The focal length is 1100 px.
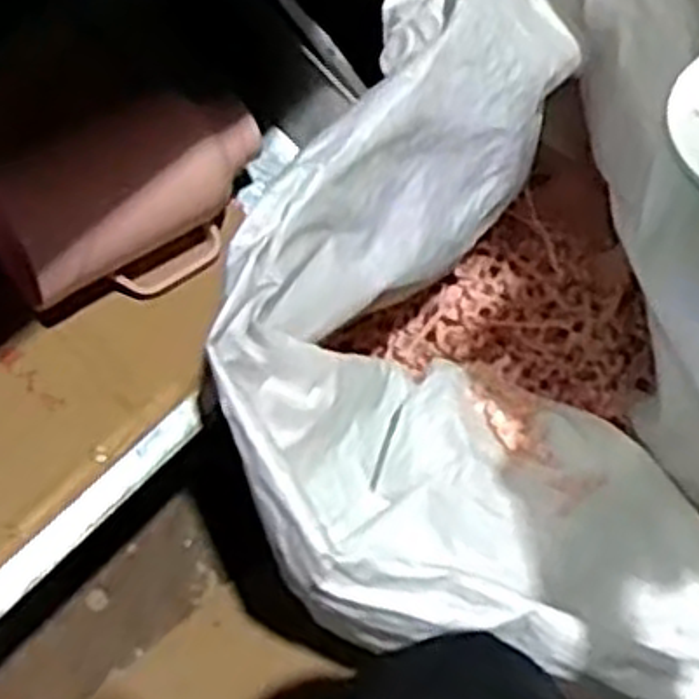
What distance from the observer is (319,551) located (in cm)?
66.3

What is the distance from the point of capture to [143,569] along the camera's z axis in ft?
3.27

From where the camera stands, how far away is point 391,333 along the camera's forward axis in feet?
3.76

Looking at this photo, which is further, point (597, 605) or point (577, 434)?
point (577, 434)

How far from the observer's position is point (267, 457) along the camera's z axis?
67.8 centimetres

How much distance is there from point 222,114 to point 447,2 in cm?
22.3

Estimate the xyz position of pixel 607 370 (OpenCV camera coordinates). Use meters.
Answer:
(0.244, 0.018, 1.048)

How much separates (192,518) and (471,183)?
394 millimetres

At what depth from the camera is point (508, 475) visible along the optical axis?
33.56 inches

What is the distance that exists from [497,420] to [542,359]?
203 mm

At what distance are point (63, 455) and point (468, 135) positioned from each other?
1.380 ft

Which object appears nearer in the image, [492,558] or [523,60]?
[492,558]

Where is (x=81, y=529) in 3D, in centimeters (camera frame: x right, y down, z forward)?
(-18.3, 12.1, 76.8)

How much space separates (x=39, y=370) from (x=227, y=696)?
0.31 meters

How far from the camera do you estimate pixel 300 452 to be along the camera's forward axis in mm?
838

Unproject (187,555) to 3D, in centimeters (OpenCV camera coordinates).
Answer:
(-14.4, 18.0, 100.2)

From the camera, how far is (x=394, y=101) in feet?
2.44

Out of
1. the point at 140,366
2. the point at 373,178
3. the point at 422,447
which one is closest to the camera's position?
the point at 373,178

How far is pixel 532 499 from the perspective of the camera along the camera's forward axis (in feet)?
2.76

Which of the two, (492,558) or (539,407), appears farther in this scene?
(539,407)

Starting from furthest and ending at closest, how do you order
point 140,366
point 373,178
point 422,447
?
point 140,366 > point 422,447 > point 373,178

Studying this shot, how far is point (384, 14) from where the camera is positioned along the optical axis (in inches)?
35.71

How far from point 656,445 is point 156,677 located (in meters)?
0.46
